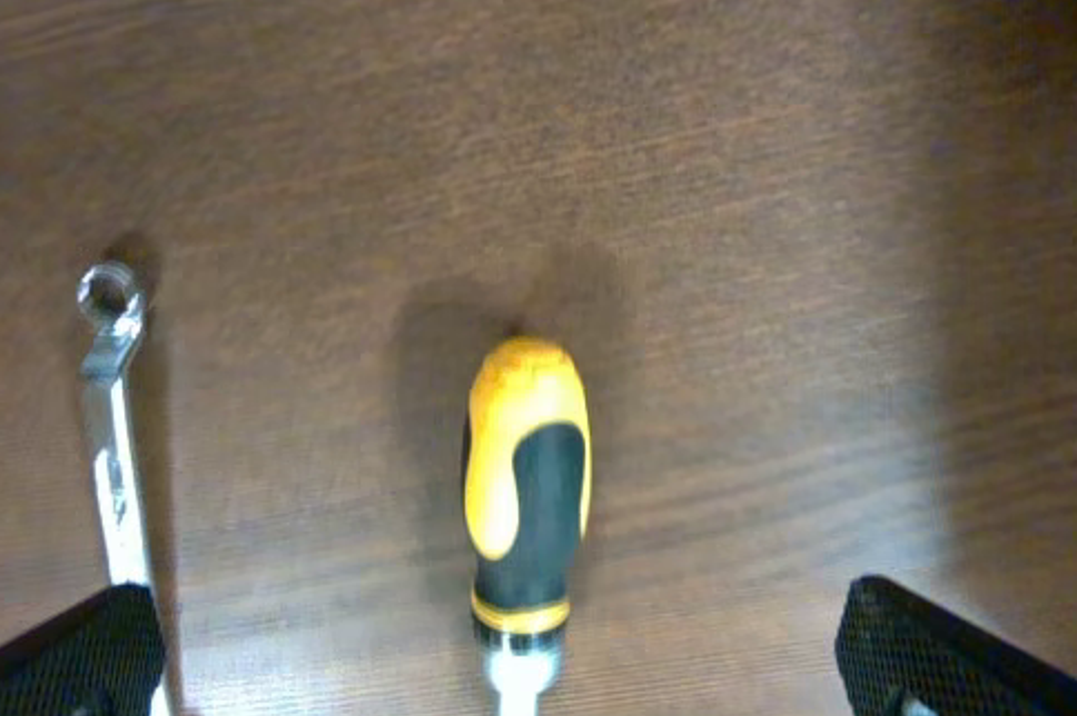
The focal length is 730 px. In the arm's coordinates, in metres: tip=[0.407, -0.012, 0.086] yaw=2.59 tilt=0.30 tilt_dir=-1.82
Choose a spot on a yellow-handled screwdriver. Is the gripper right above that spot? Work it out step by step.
Yellow-handled screwdriver: at (526, 432)
Spot straight below the gripper: (526, 471)
Gap right in the image ≈ -0.001 m
Gap up in the image ≈ 0.009 m
Image right, in the arm's axes = (cos(yaw), sin(yaw)) = (cos(2.59), sin(2.59)) = (-0.852, 0.524)
Image up, in the arm's axes = (-sin(yaw), cos(yaw)) = (-0.524, -0.852)
Move = gap right * image right + gap up * image up = -0.001 * (-0.852, 0.524) + 0.009 * (-0.524, -0.852) = (-0.004, -0.008) m
Target = tip + move = (0.407, -0.012) + (-0.004, -0.008) = (0.403, -0.020) m
Length of the move = sqrt((-0.004)^2 + (-0.008)^2) = 0.009 m
Lined up (within 0.02 m)? 0.009 < 0.02, so yes
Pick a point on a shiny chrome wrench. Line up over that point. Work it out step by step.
Shiny chrome wrench: at (110, 292)
Spot straight below the gripper: (526, 471)
Gap right in the image ≈ -0.110 m
Gap up in the image ≈ 0.036 m
Image right, in the arm's axes = (cos(yaw), sin(yaw)) = (cos(2.59), sin(2.59)) = (-0.852, 0.524)
Image up, in the arm's axes = (-sin(yaw), cos(yaw)) = (-0.524, -0.852)
Move = gap right * image right + gap up * image up = -0.110 * (-0.852, 0.524) + 0.036 * (-0.524, -0.852) = (0.075, -0.088) m
Target = tip + move = (0.407, -0.012) + (0.075, -0.088) = (0.482, -0.100) m
Length of the move = sqrt(0.075^2 + (-0.088)^2) = 0.116 m
Lined up before moving (within 0.02 m)? 0.116 >= 0.02, so no
